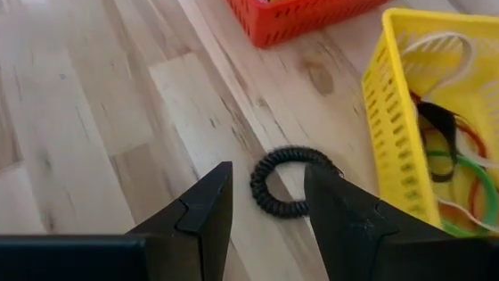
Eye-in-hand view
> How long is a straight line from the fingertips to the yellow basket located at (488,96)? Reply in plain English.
Around 19.6 cm to the yellow basket.
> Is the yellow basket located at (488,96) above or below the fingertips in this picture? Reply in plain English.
The yellow basket located at (488,96) appears above the fingertips in the picture.
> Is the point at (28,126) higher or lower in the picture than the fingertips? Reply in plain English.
In the picture, the point at (28,126) appears higher than the fingertips.
